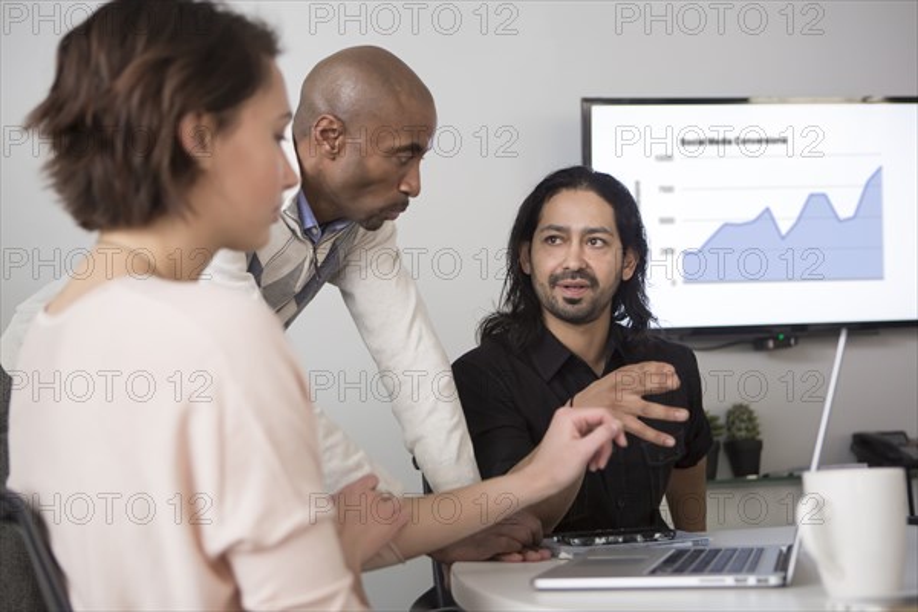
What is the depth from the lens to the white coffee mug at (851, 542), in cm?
102.4
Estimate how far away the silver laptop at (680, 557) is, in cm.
121.7
